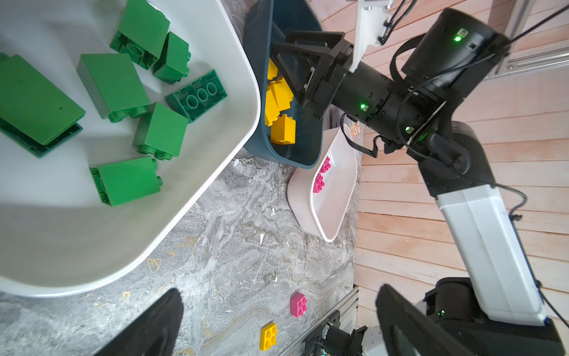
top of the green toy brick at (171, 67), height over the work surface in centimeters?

3.6 cm

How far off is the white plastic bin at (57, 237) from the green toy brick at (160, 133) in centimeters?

10.8 cm

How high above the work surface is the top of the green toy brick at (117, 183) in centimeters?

3.6 cm

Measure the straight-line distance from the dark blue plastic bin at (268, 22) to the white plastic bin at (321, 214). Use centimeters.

36.6 cm

